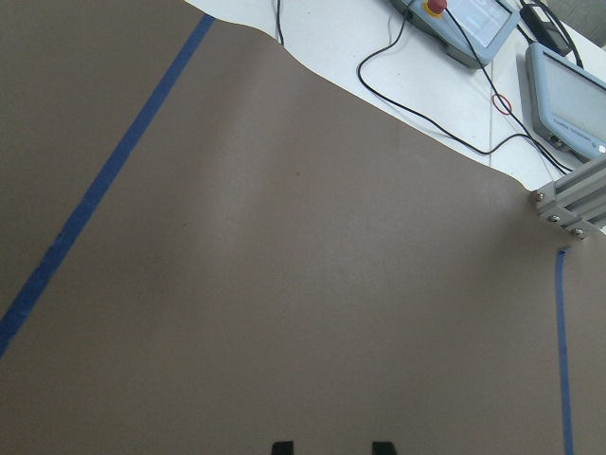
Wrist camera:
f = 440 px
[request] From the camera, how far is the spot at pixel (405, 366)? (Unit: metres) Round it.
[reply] It's about 0.32m away.
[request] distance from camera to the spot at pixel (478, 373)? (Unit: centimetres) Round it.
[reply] Depth: 34cm.
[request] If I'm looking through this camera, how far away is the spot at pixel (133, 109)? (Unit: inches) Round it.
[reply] 12in from the camera.
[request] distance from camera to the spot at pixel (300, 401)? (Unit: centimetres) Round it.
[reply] It's roughly 27cm from the lens.
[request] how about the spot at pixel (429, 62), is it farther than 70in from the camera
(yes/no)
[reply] No
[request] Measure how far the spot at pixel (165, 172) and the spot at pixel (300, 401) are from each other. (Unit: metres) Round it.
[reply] Best guess: 0.18m.
